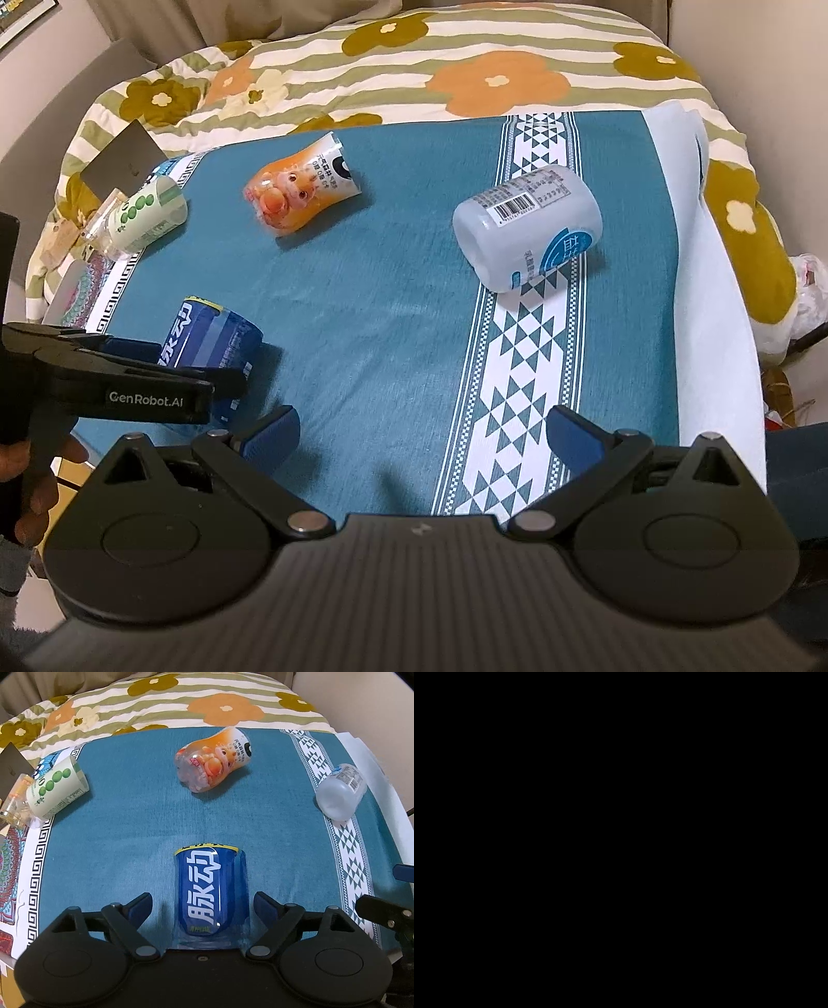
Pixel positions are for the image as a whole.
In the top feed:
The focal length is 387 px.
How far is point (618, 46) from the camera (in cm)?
66.5
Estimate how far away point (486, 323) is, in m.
0.238
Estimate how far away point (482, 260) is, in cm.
21.7
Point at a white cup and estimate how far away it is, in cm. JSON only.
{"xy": [529, 228], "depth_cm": 19.8}
